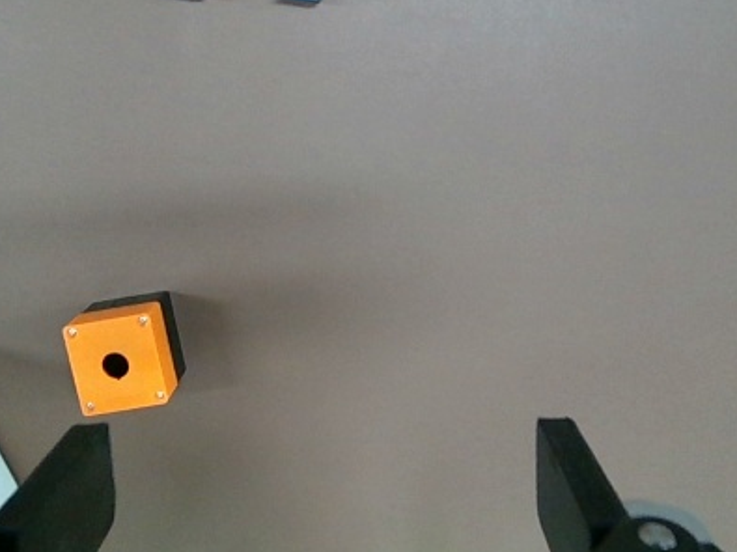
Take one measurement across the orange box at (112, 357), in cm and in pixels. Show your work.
Physical span ~ 8.9 cm
Endpoints: (70, 366), (179, 343)
Apparent span = sqrt((179 - 70)**2 + (366 - 343)**2) = 111 px
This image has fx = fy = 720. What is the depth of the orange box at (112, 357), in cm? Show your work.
Depth = focal length * physical span / apparent span = 720 * 8.9 / 111 = 57.7 cm
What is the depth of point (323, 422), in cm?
65.9
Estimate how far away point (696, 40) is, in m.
0.616
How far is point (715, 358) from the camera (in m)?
0.657
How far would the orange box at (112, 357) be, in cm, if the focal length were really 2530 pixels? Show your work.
Depth = focal length * physical span / apparent span = 2530 * 8.9 / 111 = 202.9 cm
